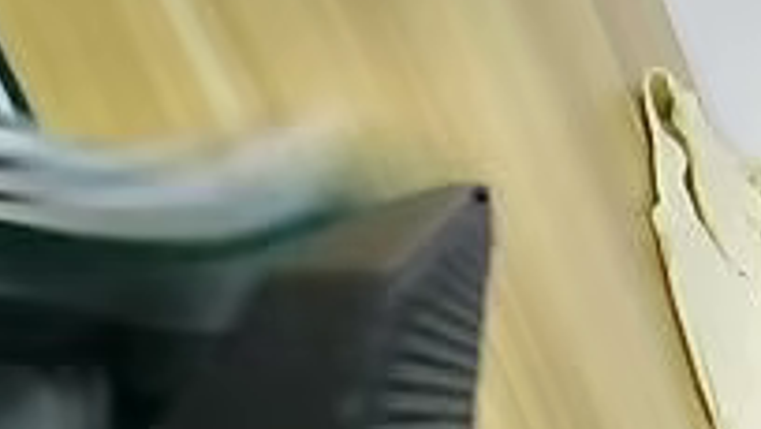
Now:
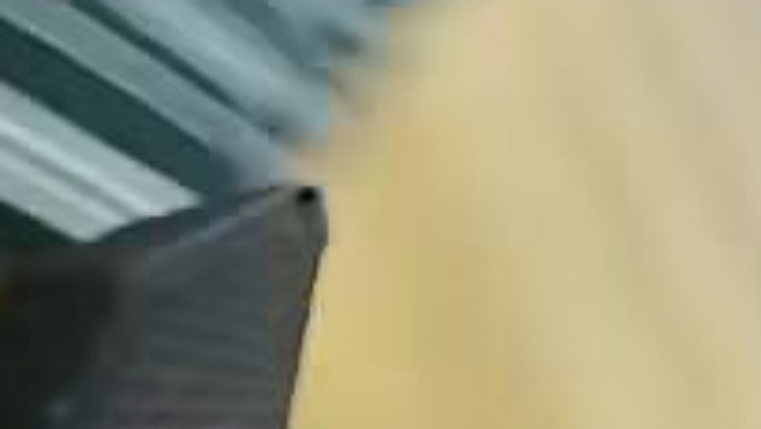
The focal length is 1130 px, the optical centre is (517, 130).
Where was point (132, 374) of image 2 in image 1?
on the gripper
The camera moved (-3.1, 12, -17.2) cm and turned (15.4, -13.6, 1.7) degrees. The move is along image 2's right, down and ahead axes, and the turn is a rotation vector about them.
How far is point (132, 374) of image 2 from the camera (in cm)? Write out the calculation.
Match in image 1: it moves with the camera, so can't triangulate
Estimated depth: about 6.8 cm
